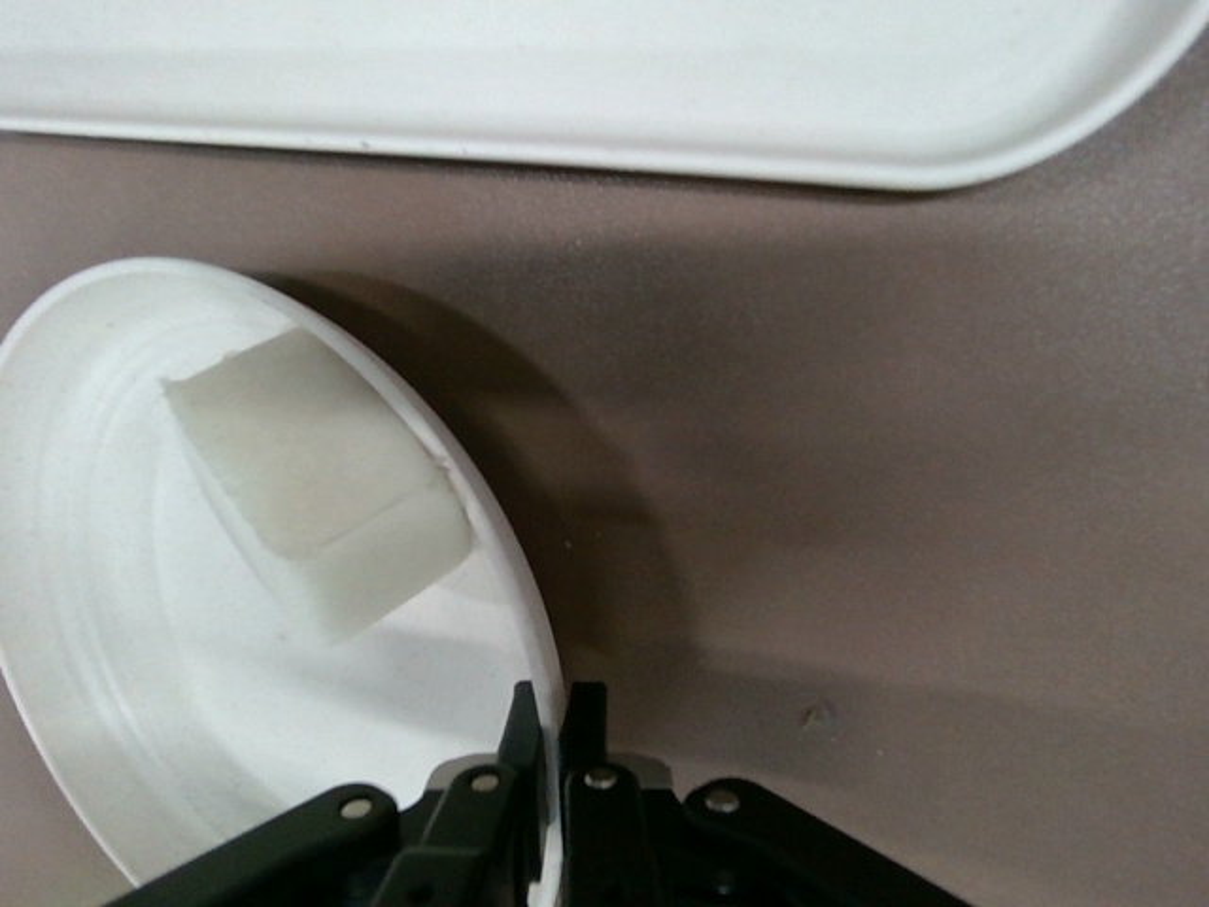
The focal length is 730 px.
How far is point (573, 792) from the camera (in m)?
0.114
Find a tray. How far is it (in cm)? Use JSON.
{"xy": [567, 76], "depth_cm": 13.5}
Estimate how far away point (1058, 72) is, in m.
0.108
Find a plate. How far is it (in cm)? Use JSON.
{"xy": [114, 624], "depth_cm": 23.1}
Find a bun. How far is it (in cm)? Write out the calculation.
Position in the image: (312, 496)
Opposite edges: (242, 351), (403, 603)
Size in pixels = √((403 - 242)² + (603 - 351)²) = 299 px
Actual size ≈ 6.3 cm
Depth = focal length · actual size / size in pixels = 730 · 6.3 / 299 = 15.4 cm
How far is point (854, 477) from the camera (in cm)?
13.9
